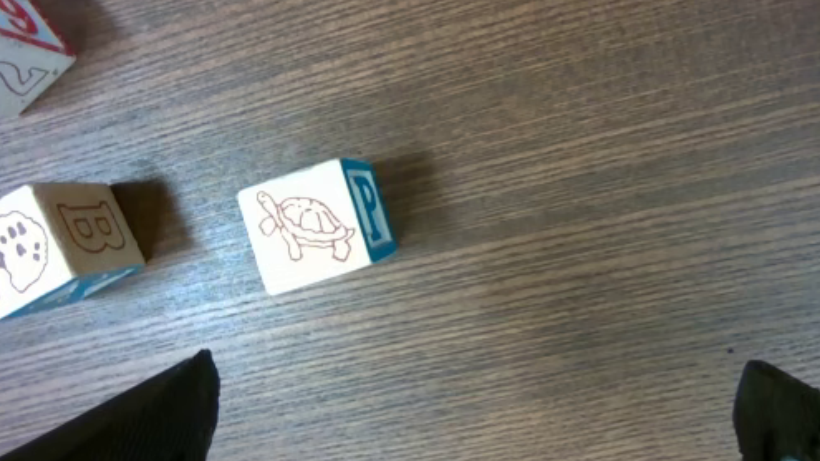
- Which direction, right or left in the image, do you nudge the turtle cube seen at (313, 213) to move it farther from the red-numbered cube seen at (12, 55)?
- Right
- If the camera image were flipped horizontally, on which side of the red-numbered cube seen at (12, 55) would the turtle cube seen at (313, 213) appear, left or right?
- Left
